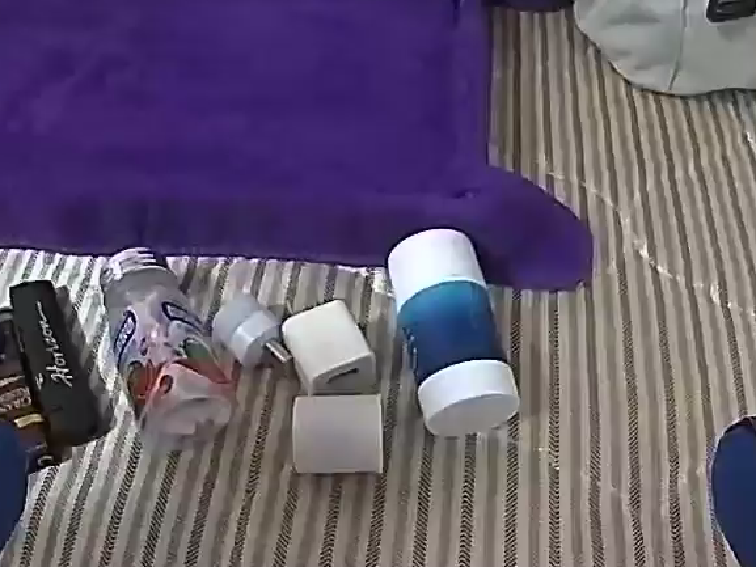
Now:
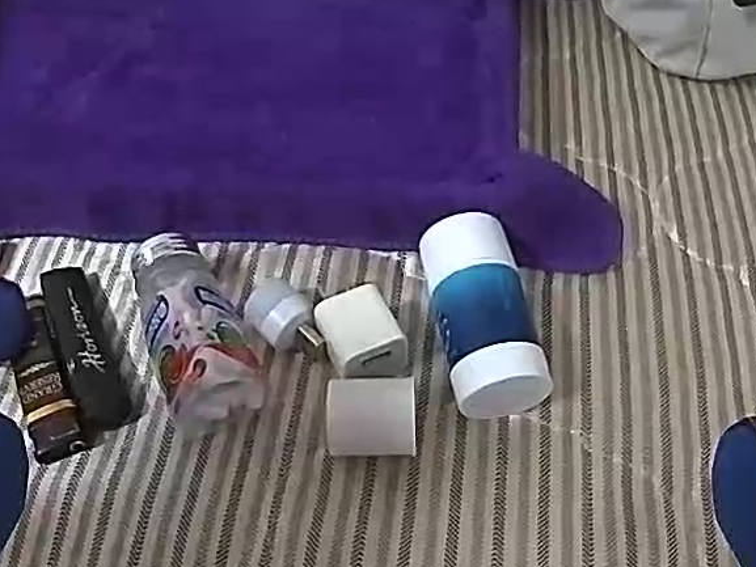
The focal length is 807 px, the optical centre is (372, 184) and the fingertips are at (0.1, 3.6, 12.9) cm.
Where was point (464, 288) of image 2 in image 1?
[432, 305]
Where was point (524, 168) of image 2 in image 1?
[495, 183]
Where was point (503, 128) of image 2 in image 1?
[474, 143]
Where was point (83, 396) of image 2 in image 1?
[51, 411]
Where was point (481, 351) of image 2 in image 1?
[449, 369]
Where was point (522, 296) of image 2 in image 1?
[489, 313]
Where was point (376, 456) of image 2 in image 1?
[343, 473]
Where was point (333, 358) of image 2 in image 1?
[301, 374]
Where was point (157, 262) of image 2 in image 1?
[126, 277]
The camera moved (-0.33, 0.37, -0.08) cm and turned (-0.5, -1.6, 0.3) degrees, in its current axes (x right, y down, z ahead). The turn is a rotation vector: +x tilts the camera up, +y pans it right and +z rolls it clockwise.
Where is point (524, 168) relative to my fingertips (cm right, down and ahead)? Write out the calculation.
Match in image 1: (495, 183)
Lens distortion: small
Corrected for the turn = (495, 183) rotated by (0.5, 1.6, -0.3) degrees = (518, 175)
Disparity in y = 175 − 168 = 7 px, too small to triangulate
Estimated depth ≈ 32.5 cm
Right of the camera = (x − centre x) × depth / focal length = (524 − 372) × 32.5 / 807 = 6.1 cm
Down from the camera = (y − centre y) × depth / focal length = (168 − 184) × 32.5 / 807 = -0.6 cm
From the fingertips = (right, down, depth) − fingertips = (6.1, -0.6, 32.5) − (0.1, 3.6, 12.9) = (6.0, -4.2, 19.6) cm
Between the fingers? no
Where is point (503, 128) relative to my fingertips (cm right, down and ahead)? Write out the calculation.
Match in image 1: (474, 143)
Lens distortion: small
Corrected for the turn = (474, 143) rotated by (0.5, 1.6, -0.3) degrees = (497, 135)
Disparity in y = 135 − 128 = 7 px, too small to triangulate
Estimated depth ≈ 35.2 cm
Right of the camera = (x − centre x) × depth / focal length = (503 − 372) × 35.2 / 807 = 5.7 cm
Down from the camera = (y − centre y) × depth / focal length = (128 − 184) × 35.2 / 807 = -2.4 cm
From the fingertips = (right, down, depth) − fingertips = (5.7, -2.4, 35.2) − (0.1, 3.6, 12.9) = (5.6, -6.0, 22.3) cm
Between the fingers? no
